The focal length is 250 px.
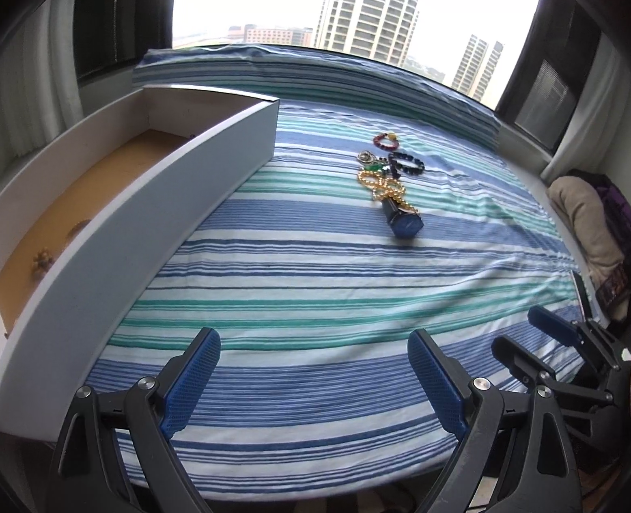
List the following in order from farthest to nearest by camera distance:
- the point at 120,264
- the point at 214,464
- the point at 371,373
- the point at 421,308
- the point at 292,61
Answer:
the point at 292,61, the point at 421,308, the point at 371,373, the point at 120,264, the point at 214,464

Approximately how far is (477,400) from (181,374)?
4.05 inches

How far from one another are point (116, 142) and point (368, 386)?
55.5 cm

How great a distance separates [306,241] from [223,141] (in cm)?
14.4

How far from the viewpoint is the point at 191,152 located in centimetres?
19.5

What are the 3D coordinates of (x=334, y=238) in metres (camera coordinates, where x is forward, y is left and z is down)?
(0.291, -0.023, -0.021)

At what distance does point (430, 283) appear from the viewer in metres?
0.278

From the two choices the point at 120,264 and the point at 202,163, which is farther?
the point at 202,163

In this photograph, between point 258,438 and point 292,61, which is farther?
point 292,61

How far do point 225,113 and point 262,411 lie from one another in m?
0.383

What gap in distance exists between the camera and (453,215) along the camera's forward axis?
37.4 centimetres

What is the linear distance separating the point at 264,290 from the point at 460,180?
463 millimetres

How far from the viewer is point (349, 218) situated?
0.316 meters

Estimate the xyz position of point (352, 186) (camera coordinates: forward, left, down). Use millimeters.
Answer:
(360, -55, -104)

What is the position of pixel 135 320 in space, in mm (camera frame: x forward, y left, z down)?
(187, 170, 60)

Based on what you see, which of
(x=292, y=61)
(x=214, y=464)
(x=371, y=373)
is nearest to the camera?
(x=214, y=464)

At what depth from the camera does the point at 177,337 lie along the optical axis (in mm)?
189

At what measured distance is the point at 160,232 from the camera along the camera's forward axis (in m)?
0.205

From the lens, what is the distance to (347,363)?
8.15 inches

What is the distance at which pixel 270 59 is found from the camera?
0.485 meters

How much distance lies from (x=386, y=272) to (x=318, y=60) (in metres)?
0.579

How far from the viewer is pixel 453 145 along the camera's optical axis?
58.8cm

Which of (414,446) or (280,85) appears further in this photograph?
(280,85)
